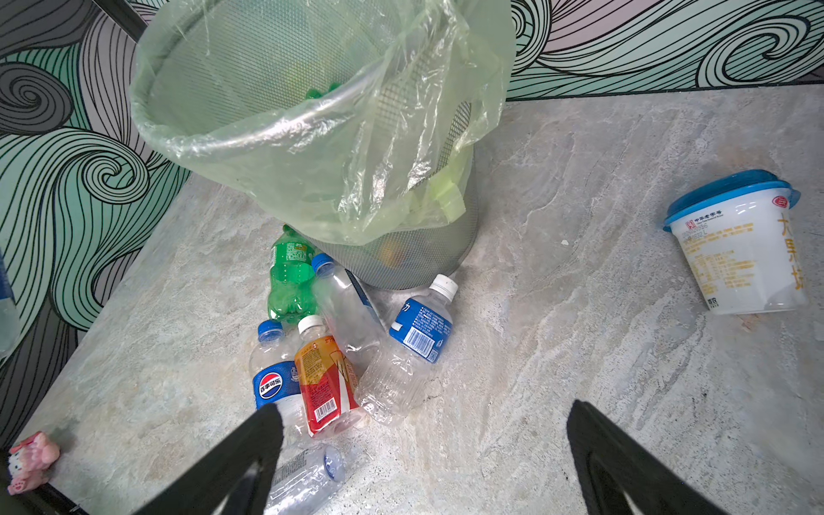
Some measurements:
Input: In which lateral direction, left or right, does the white blue-lidded tub at (728, 222) sit relative to the gripper? Tell me briefly.
Output: Right, that's it.
Input: What's the distance to the white blue-lidded tub at (728, 222) from the camera position? Report lengths in centimeters. Round it. Tell me briefly.
Output: 27 cm.
